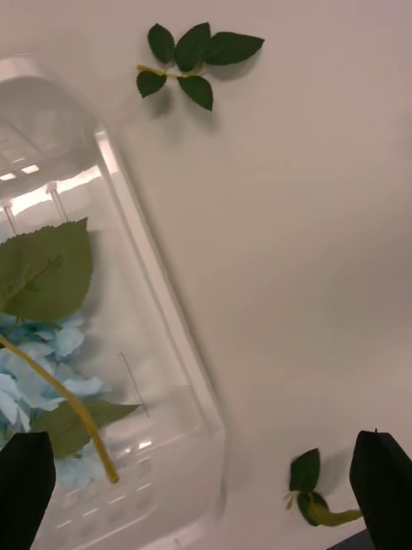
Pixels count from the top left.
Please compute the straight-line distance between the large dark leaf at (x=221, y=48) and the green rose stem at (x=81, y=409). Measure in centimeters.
Estimated: 38.3 cm.

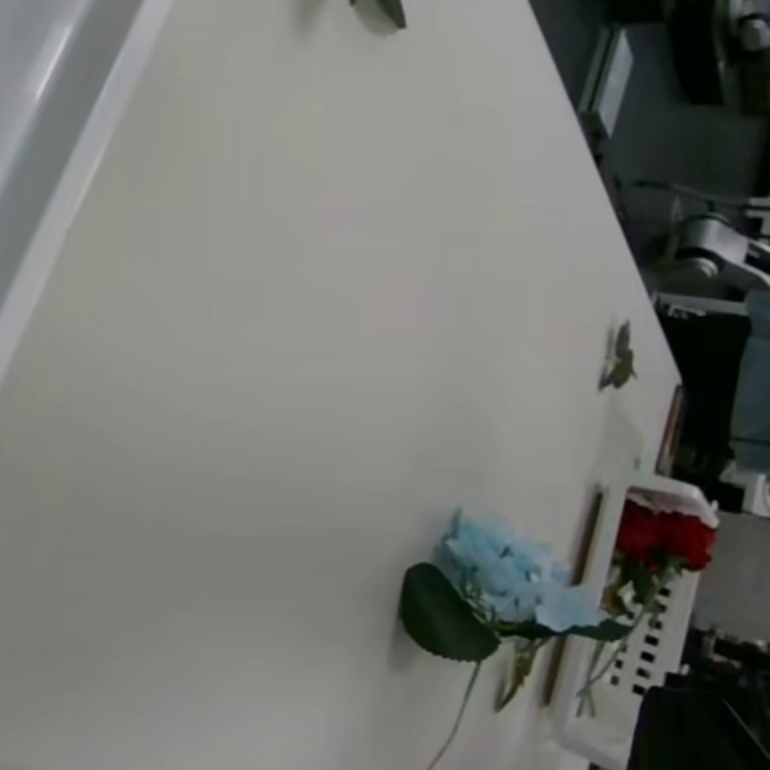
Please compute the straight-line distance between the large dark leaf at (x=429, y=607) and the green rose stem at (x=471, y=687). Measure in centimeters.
Estimated: 23.7 cm.

